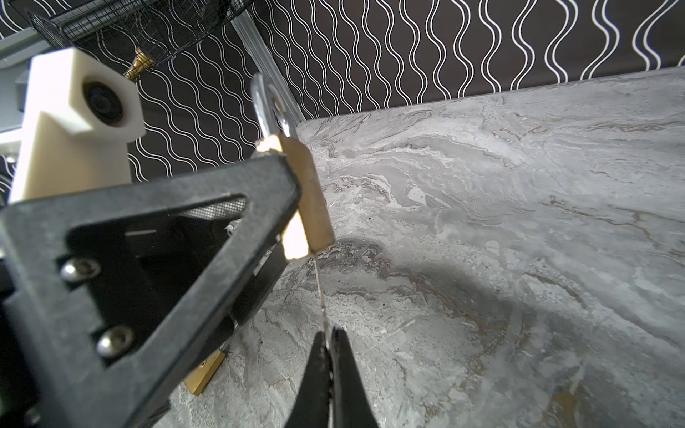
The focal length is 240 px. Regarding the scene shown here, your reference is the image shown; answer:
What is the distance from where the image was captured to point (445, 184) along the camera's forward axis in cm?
30.8

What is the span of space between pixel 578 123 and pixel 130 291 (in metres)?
0.42

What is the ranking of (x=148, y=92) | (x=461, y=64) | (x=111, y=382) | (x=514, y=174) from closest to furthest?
(x=111, y=382) → (x=514, y=174) → (x=461, y=64) → (x=148, y=92)

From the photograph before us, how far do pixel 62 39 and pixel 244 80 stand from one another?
34.6 cm

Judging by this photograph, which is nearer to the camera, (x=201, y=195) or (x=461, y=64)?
(x=201, y=195)

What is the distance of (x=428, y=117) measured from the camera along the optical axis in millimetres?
427

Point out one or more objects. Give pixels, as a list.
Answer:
- key (321,293)

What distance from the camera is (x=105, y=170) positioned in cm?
11.5

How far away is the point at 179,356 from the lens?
65 mm

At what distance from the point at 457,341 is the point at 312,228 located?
184mm

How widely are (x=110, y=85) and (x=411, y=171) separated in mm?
329

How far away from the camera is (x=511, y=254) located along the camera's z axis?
0.714 feet

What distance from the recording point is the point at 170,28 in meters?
0.53

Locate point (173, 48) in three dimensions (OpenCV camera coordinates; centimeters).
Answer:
(-35.6, -33.9, 54.3)

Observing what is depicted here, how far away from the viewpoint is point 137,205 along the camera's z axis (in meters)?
0.07

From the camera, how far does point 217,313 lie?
7.0cm

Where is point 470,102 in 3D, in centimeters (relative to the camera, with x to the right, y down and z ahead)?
(23.5, -16.5, 39.8)

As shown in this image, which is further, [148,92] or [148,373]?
[148,92]
